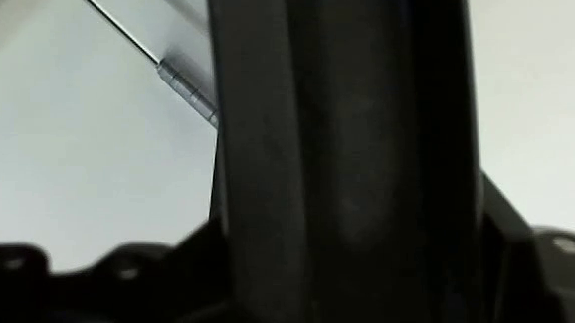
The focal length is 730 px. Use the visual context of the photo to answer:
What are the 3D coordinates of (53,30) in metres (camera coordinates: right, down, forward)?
(-0.233, -0.130, 0.702)

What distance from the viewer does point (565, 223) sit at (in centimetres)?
66.5

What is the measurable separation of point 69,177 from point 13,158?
59 mm

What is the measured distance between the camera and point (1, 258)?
114 millimetres

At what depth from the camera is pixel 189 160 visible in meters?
0.689

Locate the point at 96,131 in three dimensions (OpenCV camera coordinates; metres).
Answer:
(-0.185, -0.029, 0.692)

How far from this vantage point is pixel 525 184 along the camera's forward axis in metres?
0.666

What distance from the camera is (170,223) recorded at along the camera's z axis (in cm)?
68.3

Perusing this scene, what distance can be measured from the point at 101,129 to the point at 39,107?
6.7cm

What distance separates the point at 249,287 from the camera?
0.133 meters

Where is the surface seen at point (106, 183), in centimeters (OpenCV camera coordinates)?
(-17.3, 2.1, 68.7)

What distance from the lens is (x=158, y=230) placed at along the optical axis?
2.238 ft

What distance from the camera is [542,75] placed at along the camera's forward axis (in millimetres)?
667

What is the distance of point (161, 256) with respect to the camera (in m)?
0.122

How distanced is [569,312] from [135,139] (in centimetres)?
61.4

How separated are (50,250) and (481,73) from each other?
1.415 ft

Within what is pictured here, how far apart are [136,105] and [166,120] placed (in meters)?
0.033
